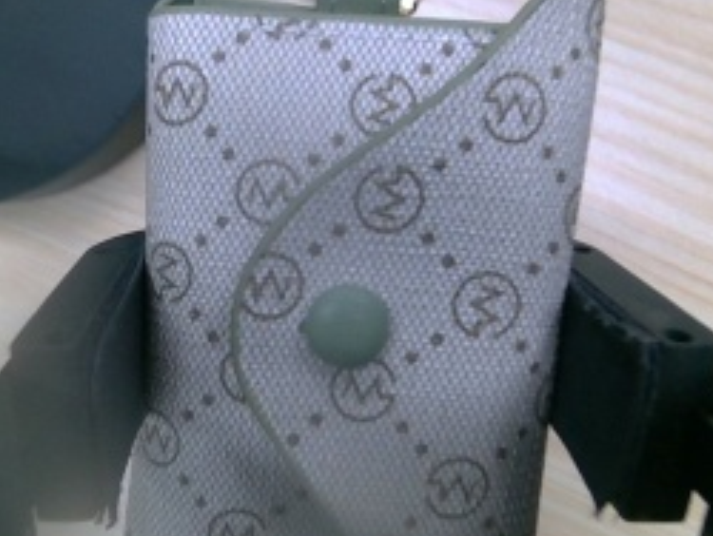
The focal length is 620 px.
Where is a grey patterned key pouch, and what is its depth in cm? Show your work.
Position in the image: (360, 292)
Opposite edges: (146, 259), (565, 279)
Size in pixels = sqrt((565 - 146)**2 + (279 - 259)**2) = 419 px
True size ~ 5.5 cm
Distance = focal length * true size / size in pixels = 620 * 5.5 / 419 = 8.1 cm
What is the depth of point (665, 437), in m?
0.068
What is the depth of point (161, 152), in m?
0.080
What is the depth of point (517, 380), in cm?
7.9
